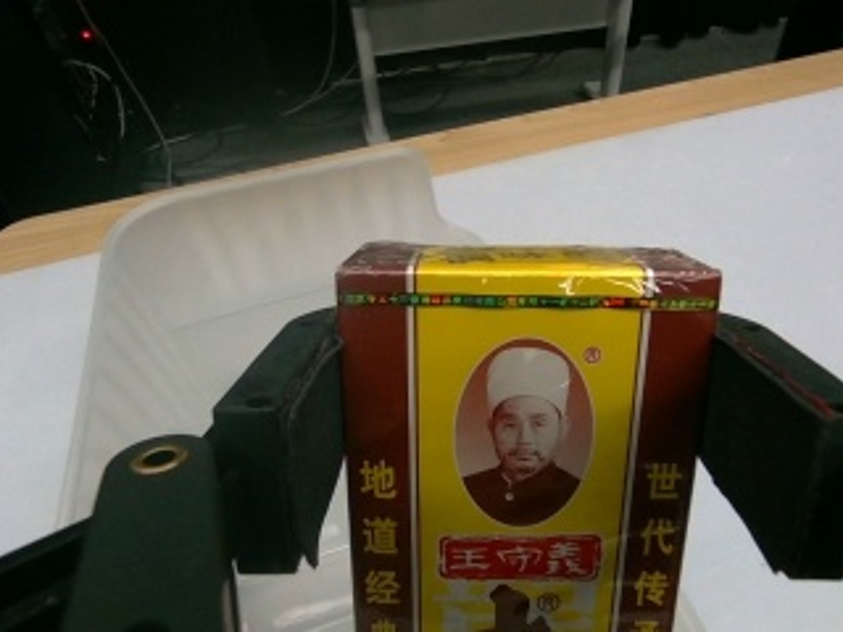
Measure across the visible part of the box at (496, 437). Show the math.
Physical size ≈ 5.4 cm
Endpoints: (346, 437), (696, 437)
Size in the image = 696 − 346 = 350 px
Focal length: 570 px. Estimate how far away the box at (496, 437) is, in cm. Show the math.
Depth = focal length × physical size / size in the image = 570 × 5.4 / 350 = 8.8 cm
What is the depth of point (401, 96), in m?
1.729
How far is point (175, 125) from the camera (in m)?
1.525
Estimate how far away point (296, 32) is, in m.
1.476
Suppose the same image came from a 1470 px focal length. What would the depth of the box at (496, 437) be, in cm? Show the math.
Depth = focal length × physical size / size in the image = 1470 × 5.4 / 350 = 22.7 cm
